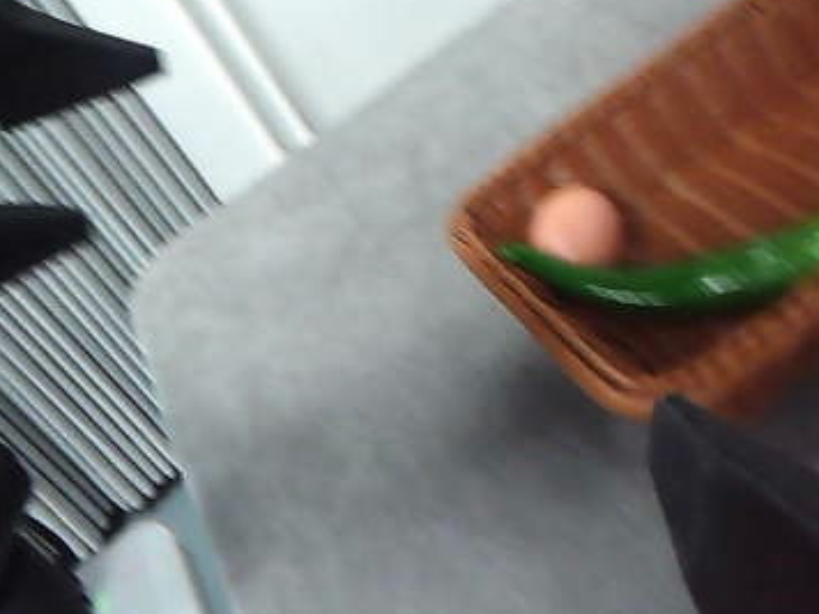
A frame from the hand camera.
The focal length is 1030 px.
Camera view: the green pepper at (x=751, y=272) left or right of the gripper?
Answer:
Right, as far as I can tell.
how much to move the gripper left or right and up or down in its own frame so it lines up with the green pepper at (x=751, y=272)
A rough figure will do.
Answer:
Move 20 centimetres to the right and 12 centimetres down.
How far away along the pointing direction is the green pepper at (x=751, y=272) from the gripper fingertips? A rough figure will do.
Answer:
The green pepper at (x=751, y=272): 29 centimetres.
